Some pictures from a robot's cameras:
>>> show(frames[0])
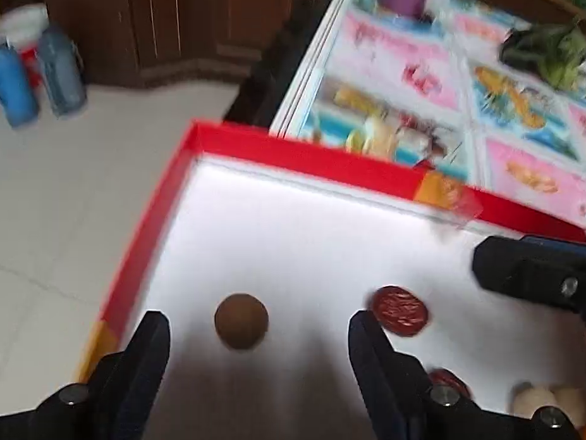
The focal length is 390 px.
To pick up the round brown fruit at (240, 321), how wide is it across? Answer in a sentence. Measured across, the round brown fruit at (240, 321) comes to 2cm.
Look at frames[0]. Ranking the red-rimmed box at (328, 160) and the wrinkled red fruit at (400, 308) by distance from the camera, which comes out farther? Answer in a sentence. Of the red-rimmed box at (328, 160) and the wrinkled red fruit at (400, 308), the more remote from the camera is the red-rimmed box.
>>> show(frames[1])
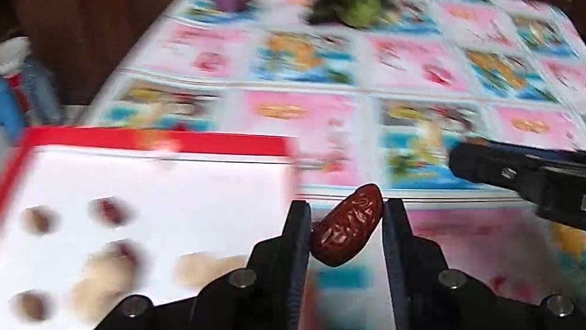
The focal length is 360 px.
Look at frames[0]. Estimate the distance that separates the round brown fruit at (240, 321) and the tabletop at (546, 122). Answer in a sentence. The distance separating the round brown fruit at (240, 321) and the tabletop at (546, 122) is roughly 36cm.
